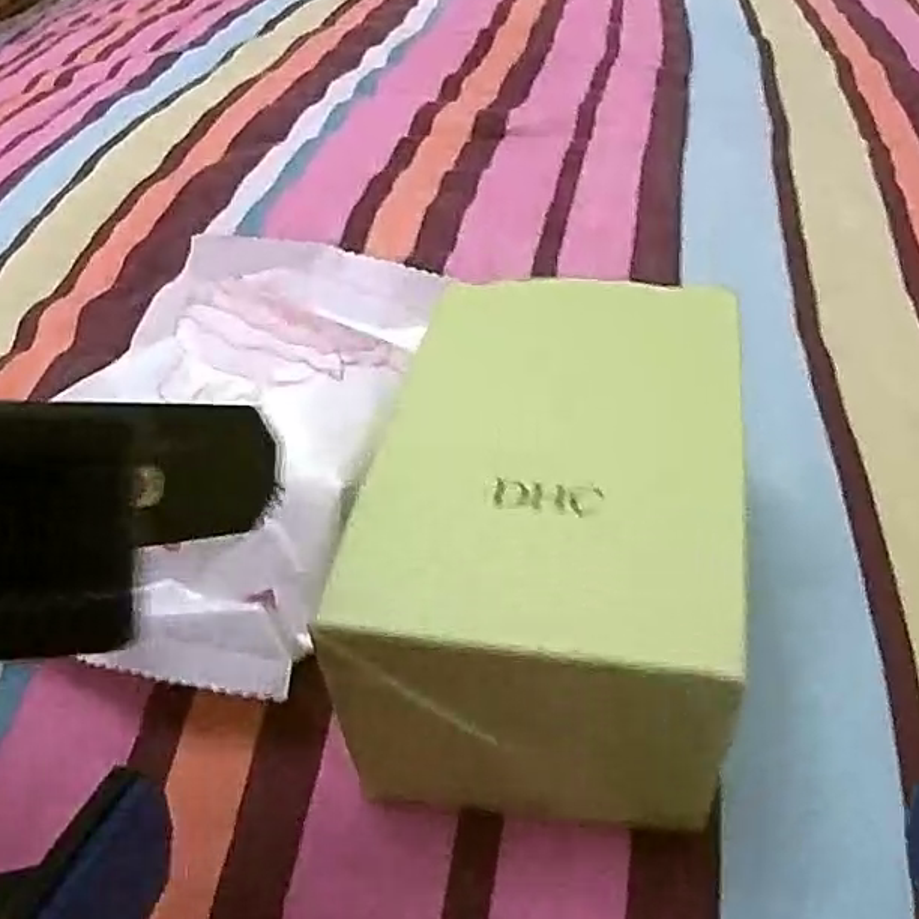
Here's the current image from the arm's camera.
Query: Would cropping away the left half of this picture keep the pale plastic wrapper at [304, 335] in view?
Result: no
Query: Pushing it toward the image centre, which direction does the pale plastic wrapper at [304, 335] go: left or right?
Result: right
